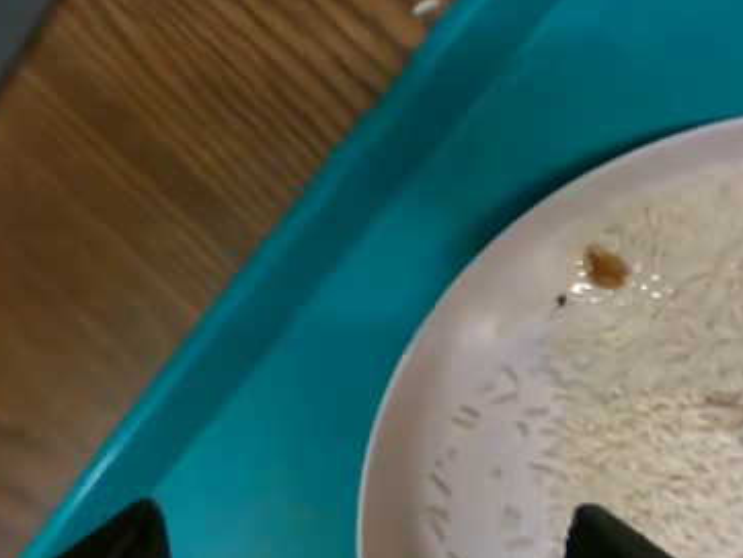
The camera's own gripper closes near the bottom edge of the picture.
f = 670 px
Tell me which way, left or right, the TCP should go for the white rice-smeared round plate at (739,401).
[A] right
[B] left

A

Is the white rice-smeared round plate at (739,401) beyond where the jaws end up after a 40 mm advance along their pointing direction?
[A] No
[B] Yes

B

